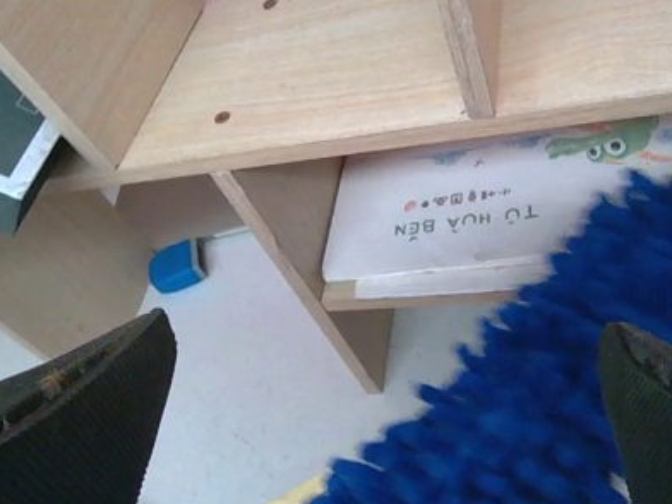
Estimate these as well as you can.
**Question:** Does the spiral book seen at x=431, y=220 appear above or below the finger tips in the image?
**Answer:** Above.

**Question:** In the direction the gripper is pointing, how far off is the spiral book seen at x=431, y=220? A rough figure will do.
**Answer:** 19 centimeters.

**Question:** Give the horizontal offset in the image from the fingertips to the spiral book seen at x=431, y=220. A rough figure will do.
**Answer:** Right 2 centimeters.

